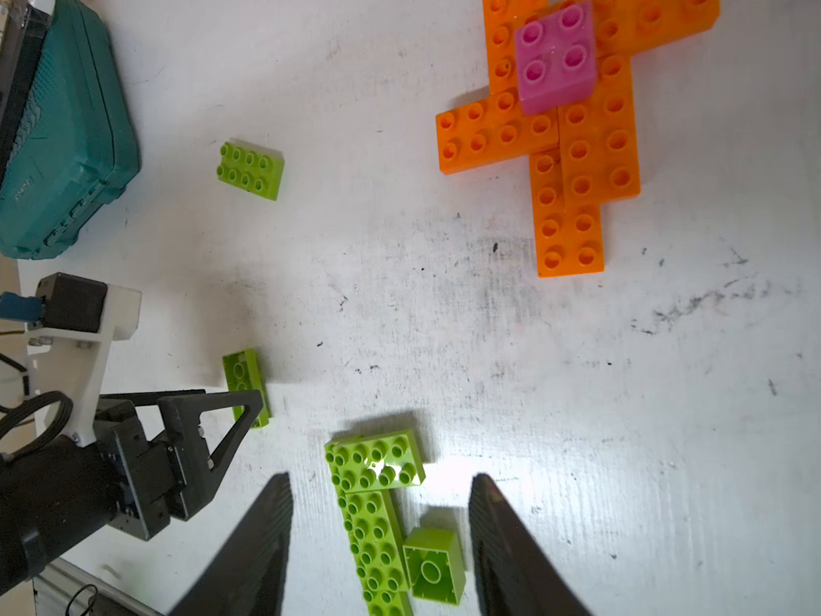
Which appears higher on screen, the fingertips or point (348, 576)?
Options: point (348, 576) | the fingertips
the fingertips
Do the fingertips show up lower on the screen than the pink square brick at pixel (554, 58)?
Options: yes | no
yes
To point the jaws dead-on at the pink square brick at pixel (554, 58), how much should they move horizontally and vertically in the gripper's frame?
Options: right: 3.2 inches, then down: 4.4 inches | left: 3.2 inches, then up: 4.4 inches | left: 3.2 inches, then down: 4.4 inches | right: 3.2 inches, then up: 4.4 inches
right: 3.2 inches, then up: 4.4 inches
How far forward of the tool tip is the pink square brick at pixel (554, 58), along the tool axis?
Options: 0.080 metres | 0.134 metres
0.134 metres
